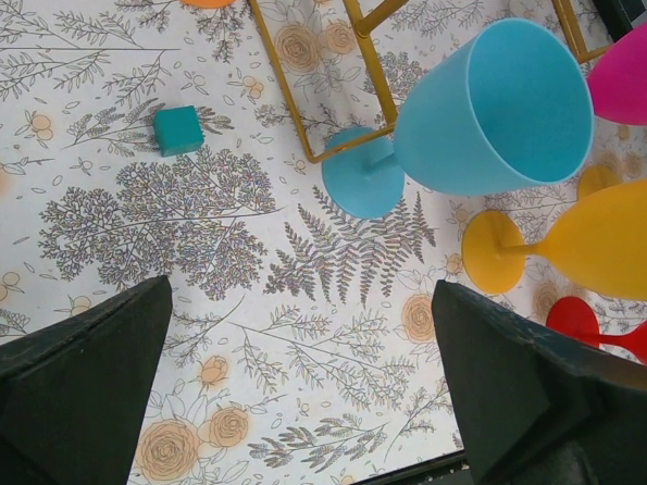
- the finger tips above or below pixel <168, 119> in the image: below
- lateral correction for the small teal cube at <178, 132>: left 8.0 cm
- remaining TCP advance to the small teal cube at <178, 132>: 16.0 cm
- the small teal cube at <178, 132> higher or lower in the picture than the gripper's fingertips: higher
